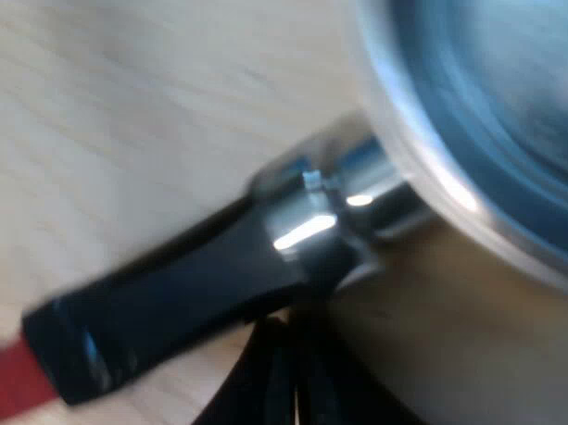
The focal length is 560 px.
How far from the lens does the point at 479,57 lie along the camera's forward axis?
0.083 m

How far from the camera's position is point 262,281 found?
94 mm

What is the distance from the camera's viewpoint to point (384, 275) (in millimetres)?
101

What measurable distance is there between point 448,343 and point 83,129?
0.296 ft

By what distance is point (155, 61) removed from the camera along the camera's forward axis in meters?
0.114

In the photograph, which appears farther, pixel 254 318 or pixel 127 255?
pixel 127 255

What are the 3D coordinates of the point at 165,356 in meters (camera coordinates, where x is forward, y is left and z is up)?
(0.105, 0.022, -0.027)

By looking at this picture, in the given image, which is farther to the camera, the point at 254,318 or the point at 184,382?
the point at 184,382

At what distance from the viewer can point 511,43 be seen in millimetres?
81

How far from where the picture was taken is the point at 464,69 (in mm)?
84

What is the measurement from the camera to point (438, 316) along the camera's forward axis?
0.320ft

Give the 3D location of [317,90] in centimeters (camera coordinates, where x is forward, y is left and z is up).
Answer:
(9.8, -0.6, 2.1)

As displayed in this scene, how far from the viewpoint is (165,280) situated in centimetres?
10.0

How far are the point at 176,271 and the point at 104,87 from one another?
0.158 feet

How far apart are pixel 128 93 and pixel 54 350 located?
54mm

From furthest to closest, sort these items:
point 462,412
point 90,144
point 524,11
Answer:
point 90,144, point 462,412, point 524,11

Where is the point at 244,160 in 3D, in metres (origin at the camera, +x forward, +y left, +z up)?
(0.110, 0.008, 0.010)

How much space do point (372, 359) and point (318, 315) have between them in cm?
1.3

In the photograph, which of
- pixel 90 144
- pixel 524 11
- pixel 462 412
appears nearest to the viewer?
pixel 524 11

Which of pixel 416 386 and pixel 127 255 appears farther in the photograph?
pixel 127 255

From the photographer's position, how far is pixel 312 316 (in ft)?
0.348

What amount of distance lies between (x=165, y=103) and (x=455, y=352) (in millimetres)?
73

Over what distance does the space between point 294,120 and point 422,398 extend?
0.056 meters
